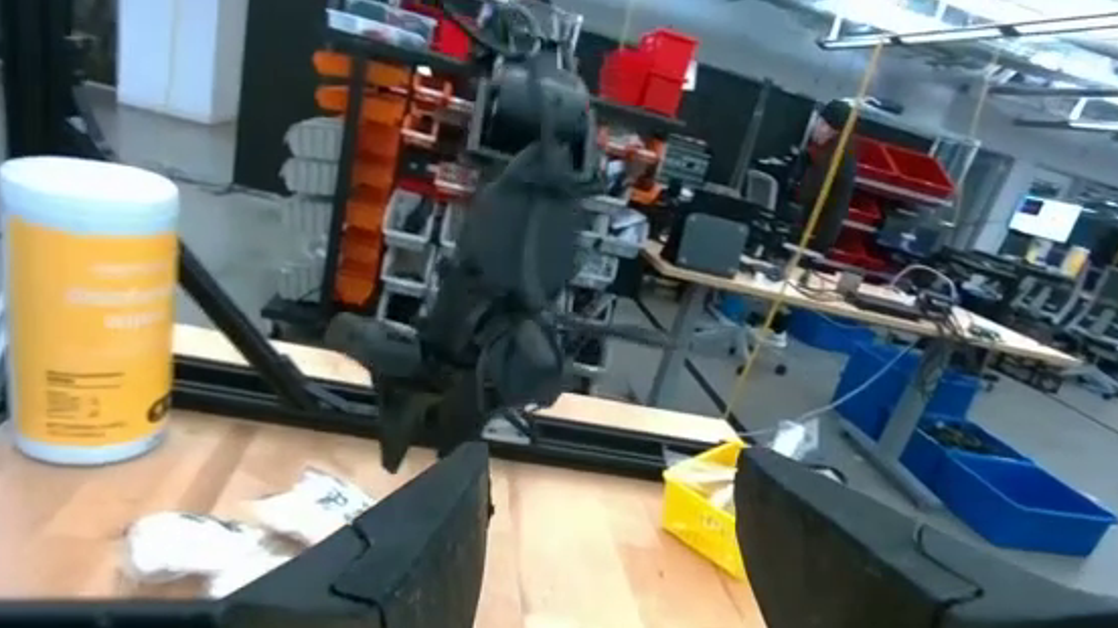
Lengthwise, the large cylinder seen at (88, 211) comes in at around 22.9 cm.
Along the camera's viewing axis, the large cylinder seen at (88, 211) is 43.5 cm out.
